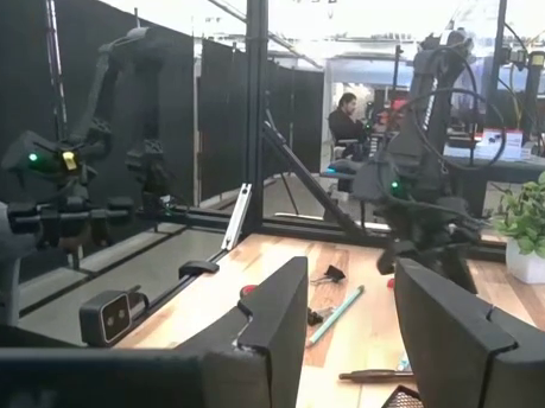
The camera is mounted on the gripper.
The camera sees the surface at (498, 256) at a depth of 70 cm.
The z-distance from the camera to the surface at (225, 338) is 6 cm.
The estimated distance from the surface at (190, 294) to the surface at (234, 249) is 19 cm.
